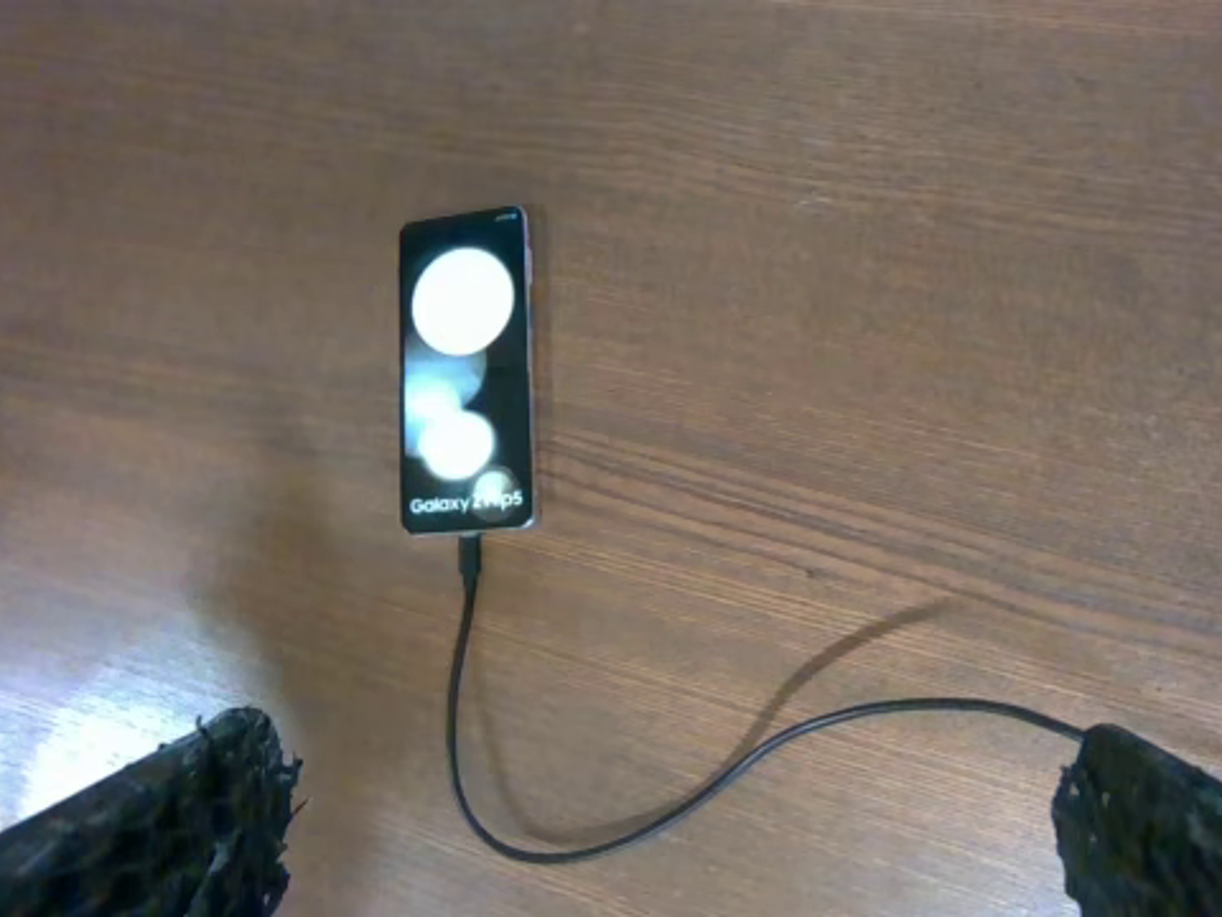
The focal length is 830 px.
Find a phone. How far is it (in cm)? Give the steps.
Pixel: (467, 253)
Edge pixels: (464, 215), (469, 531)
Apparent size = √((469 - 464)² + (531 - 215)²) = 316 px
True size ≈ 16.4 cm
Depth = focal length · true size / apparent size = 830 · 16.4 / 316 = 43.1 cm
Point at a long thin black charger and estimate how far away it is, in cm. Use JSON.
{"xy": [963, 704], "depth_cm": 35.1}
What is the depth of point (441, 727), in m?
0.397
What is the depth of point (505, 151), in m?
0.440
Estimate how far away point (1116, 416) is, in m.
0.358
